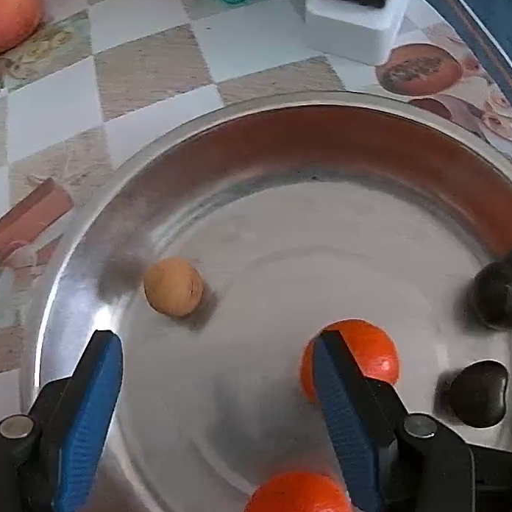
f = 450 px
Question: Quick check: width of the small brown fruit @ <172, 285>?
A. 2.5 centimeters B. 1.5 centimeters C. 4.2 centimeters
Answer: A

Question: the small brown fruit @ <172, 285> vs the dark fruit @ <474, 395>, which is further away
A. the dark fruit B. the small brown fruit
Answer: B

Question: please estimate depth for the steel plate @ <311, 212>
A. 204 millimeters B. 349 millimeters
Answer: A

